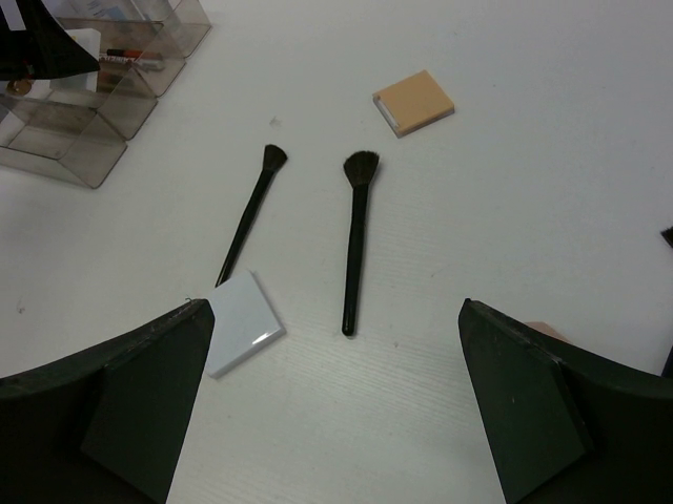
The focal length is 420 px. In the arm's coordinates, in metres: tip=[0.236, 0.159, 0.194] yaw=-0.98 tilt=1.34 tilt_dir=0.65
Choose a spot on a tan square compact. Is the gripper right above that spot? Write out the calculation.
Tan square compact: at (412, 102)
Going straight down, the gripper lands at: (395, 393)
Offset right in the picture: about 0.039 m
Offset up in the picture: about 0.297 m
Picture right, in the arm's axes = (cos(yaw), sin(yaw)) = (cos(-0.98), sin(-0.98)) = (0.557, -0.830)
Picture up, in the arm's axes = (-sin(yaw), cos(yaw)) = (0.830, 0.557)
Move = offset right * picture right + offset up * picture up = 0.039 * (0.557, -0.830) + 0.297 * (0.830, 0.557) = (0.268, 0.133) m
New position = tip + move = (0.236, 0.159) + (0.268, 0.133) = (0.504, 0.292) m
Length of the move = sqrt(0.268^2 + 0.133^2) = 0.299 m
Lined up (within 0.02 m)? 0.299 >= 0.02, so no
